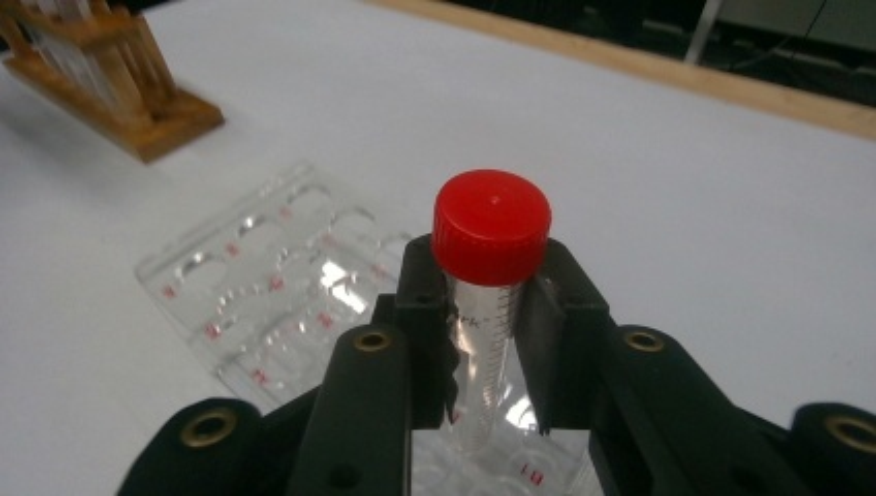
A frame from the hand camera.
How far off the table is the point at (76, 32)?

about 8.5 centimeters

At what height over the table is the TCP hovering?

about 9.9 centimeters

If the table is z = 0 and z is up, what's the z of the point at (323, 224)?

about 7.0 centimeters

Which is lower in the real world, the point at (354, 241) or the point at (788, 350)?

the point at (788, 350)

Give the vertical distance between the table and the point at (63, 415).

about 0.0 centimeters

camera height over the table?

about 18.5 centimeters

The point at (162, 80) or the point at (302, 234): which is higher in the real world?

the point at (302, 234)

